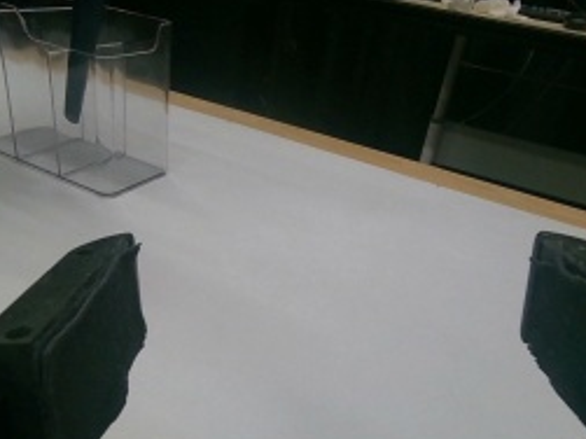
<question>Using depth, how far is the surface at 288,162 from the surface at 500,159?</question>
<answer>145.8 cm</answer>
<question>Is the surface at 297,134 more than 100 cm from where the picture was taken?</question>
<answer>no</answer>
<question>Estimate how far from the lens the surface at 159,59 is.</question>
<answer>31.1 cm</answer>
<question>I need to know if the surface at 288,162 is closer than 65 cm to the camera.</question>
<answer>yes</answer>
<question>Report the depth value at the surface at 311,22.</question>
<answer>171.2 cm</answer>
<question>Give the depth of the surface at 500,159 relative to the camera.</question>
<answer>168.5 cm</answer>
